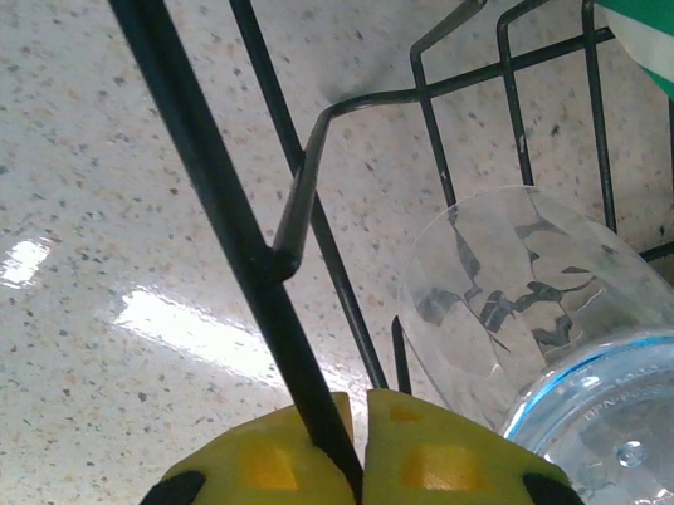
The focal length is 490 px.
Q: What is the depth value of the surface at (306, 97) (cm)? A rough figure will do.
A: around 16 centimetres
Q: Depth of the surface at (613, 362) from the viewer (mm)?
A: around 91 millimetres
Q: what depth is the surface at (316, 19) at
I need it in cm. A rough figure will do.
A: around 15 centimetres
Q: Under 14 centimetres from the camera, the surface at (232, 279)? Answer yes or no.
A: no
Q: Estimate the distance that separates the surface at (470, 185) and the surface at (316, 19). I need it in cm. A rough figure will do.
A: around 8 centimetres
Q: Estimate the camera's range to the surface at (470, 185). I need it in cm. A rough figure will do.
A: around 18 centimetres
